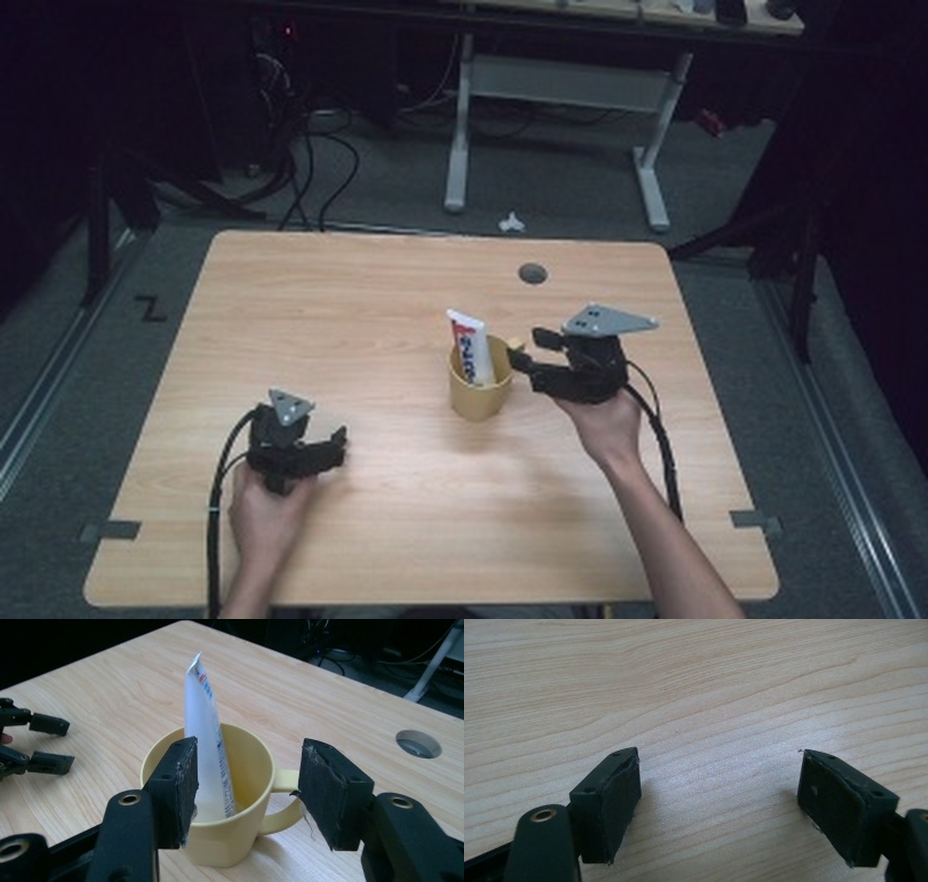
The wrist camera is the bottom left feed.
Question: How far is the spot at (418,659) from me, looking through this camera?
Answer: around 155.6 cm

Question: I'd like to know how much farther the spot at (401,750) is than the yellow mug near (216,840) from where the camera is.
Answer: around 14.8 cm

Question: What's the depth to the white toothpaste tube near (208,754)?
Answer: around 14.9 cm

Question: Straight-line distance, the yellow mug near (216,840) to the spot at (401,750)?
Answer: around 26.7 cm

